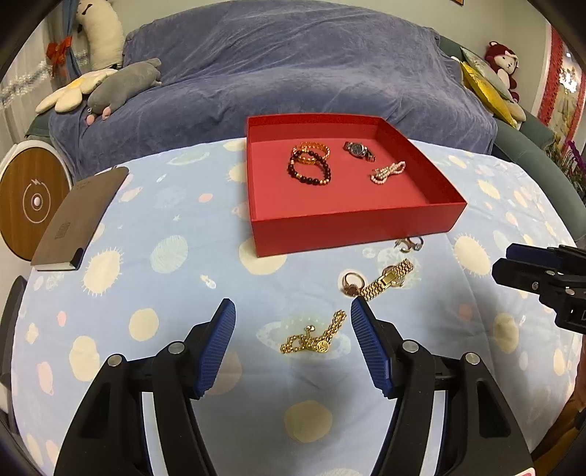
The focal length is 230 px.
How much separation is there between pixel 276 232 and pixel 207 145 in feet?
0.91

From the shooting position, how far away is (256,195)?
267 mm

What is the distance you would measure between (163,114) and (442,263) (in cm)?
90.2

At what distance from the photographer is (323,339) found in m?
0.17

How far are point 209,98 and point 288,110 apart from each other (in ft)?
0.94

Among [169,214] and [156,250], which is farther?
[169,214]

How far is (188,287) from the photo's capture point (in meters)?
0.19

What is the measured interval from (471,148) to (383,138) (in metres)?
0.91

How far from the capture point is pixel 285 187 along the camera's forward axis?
0.28 metres

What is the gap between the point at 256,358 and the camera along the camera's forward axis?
0.16m

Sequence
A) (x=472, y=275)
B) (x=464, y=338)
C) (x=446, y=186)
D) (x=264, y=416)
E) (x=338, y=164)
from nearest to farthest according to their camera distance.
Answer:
1. (x=264, y=416)
2. (x=464, y=338)
3. (x=472, y=275)
4. (x=446, y=186)
5. (x=338, y=164)

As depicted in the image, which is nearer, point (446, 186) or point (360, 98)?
point (446, 186)

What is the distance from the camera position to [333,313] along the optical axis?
0.18m

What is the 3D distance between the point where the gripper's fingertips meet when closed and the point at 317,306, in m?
0.06

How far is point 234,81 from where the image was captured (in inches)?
27.57

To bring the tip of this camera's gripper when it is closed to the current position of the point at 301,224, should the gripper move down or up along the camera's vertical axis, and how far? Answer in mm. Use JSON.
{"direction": "up", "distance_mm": 53}

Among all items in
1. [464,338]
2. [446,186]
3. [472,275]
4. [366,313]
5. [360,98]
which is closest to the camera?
[366,313]

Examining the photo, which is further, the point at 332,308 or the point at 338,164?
the point at 338,164

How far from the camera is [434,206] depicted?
0.649 feet

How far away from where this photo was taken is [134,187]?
28.7cm

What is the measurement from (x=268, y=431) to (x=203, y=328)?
0.10m

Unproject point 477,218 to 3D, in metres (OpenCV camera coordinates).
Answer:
(0.280, -0.043, 0.263)

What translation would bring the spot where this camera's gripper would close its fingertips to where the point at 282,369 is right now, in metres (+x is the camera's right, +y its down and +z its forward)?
(-0.009, 0.058, 0.023)

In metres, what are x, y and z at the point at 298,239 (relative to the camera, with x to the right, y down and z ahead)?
(0.003, -0.006, 0.203)

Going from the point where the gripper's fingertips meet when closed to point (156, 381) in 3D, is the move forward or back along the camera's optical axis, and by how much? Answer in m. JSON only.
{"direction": "back", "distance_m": 0.077}

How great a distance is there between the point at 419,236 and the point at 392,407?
0.609 feet

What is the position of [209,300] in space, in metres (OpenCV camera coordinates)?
(-0.075, 0.047, 0.186)
